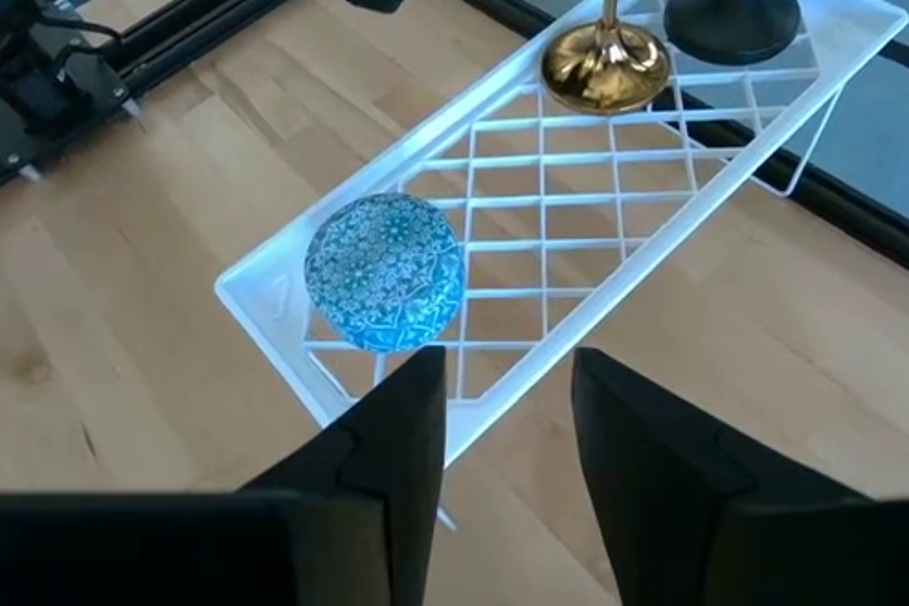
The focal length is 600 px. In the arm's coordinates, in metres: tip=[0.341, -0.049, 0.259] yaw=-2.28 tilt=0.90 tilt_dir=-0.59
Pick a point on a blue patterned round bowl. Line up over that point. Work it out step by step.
Blue patterned round bowl: pixel (382, 263)
Where the gripper would land: (553, 541)
Gap right in the image ≈ -0.055 m
Gap up in the image ≈ 0.081 m
Image right, in the arm's axes = (cos(yaw), sin(yaw)) = (cos(-2.28), sin(-2.28)) = (-0.651, -0.759)
Image up, in the arm's axes = (-sin(yaw), cos(yaw)) = (0.759, -0.651)
Move = gap right · image right + gap up · image up = -0.055 · (-0.651, -0.759) + 0.081 · (0.759, -0.651) = (0.097, -0.011) m
New position = tip + move = (0.341, -0.049) + (0.097, -0.011) = (0.438, -0.060) m
Length of the move = √(0.097² + (-0.011)²) = 0.098 m
Already lined up (within 0.02 m)? 0.098 ≥ 0.02, so no
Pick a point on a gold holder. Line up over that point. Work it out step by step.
Gold holder: pixel (606, 61)
Where the gripper would land: (553, 541)
Gap right in the image ≈ 0.047 m
Gap up in the image ≈ 0.206 m
Image right, in the arm's axes = (cos(yaw), sin(yaw)) = (cos(-2.28), sin(-2.28)) = (-0.651, -0.759)
Image up, in the arm's axes = (-sin(yaw), cos(yaw)) = (0.759, -0.651)
Move = gap right · image right + gap up · image up = 0.047 · (-0.651, -0.759) + 0.206 · (0.759, -0.651) = (0.126, -0.170) m
New position = tip + move = (0.341, -0.049) + (0.126, -0.170) = (0.467, -0.219) m
Length of the move = √(0.126² + (-0.170)²) = 0.212 m
Already lined up (within 0.02 m)? 0.212 ≥ 0.02, so no
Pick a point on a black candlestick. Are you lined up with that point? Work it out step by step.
Black candlestick: pixel (733, 11)
Where the gripper would land: (553, 541)
Gap right in the image ≈ 0.114 m
Gap up in the image ≈ 0.231 m
Image right, in the arm's axes = (cos(yaw), sin(yaw)) = (cos(-2.28), sin(-2.28)) = (-0.651, -0.759)
Image up, in the arm's axes = (-sin(yaw), cos(yaw)) = (0.759, -0.651)
Move = gap right · image right + gap up · image up = 0.114 · (-0.651, -0.759) + 0.231 · (0.759, -0.651) = (0.101, -0.237) m
New position = tip + move = (0.341, -0.049) + (0.101, -0.237) = (0.442, -0.286) m
Length of the move = √(0.101² + (-0.237)²) = 0.258 m
Lined up (within 0.02 m)? 0.258 ≥ 0.02, so no
